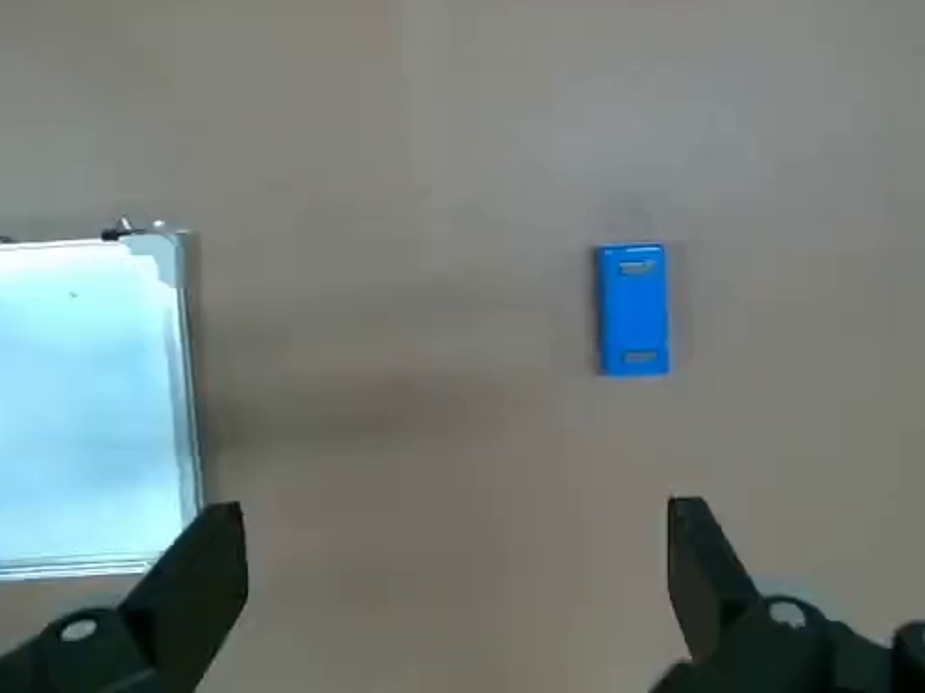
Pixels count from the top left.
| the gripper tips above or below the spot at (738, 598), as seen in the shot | above |
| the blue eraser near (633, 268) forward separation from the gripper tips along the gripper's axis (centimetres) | 42.6 |
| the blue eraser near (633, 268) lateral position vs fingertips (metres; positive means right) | 0.113 |
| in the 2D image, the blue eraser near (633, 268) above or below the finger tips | above |
